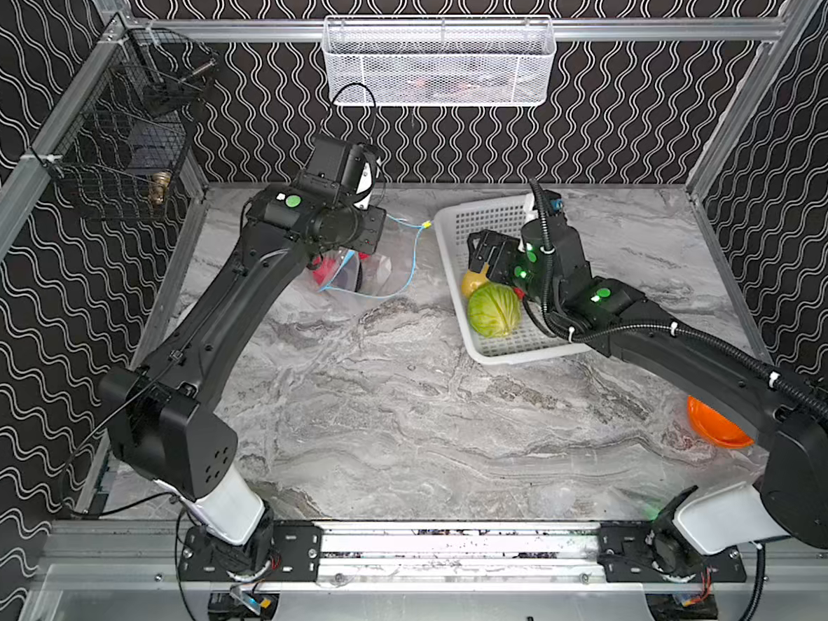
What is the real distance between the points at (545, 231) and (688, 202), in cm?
78.2
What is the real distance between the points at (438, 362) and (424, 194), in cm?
42.6
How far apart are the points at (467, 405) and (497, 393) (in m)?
0.059
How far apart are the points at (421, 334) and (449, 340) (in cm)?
5.5
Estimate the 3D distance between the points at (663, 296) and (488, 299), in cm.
38.0
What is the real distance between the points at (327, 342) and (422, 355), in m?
0.179
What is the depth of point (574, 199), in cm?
120.9
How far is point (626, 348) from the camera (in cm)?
56.5
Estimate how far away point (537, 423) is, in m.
0.884
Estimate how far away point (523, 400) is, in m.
0.910
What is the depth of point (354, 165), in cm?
62.3
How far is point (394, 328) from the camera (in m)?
0.996
